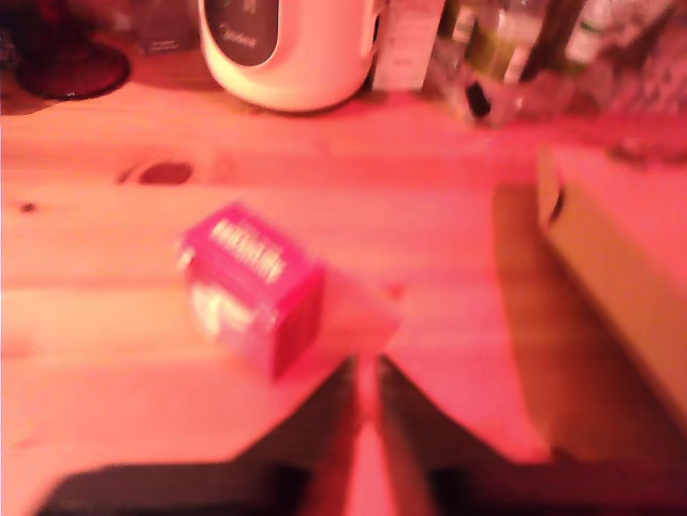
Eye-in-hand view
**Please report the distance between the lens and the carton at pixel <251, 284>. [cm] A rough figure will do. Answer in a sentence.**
Looking through the camera, the carton at pixel <251, 284> is about 22 cm away.

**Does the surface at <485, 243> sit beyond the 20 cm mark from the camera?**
yes

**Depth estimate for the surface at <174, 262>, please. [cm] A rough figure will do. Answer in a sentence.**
Seen from the camera, the surface at <174, 262> lies at a depth of 31 cm.

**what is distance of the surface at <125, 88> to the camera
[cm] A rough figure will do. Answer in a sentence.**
The depth at the surface at <125, 88> is 43 cm.

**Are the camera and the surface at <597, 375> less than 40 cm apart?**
yes

